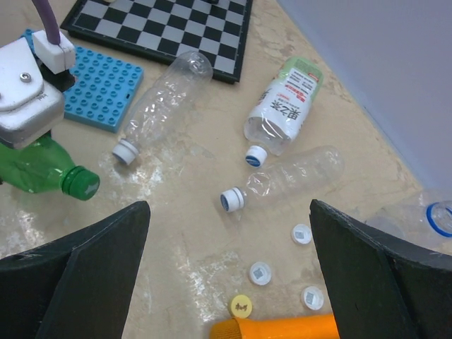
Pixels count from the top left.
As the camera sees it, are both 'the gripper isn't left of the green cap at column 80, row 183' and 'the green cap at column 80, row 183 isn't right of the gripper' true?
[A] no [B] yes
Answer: [B]
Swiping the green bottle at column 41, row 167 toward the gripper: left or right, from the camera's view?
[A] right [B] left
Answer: [A]
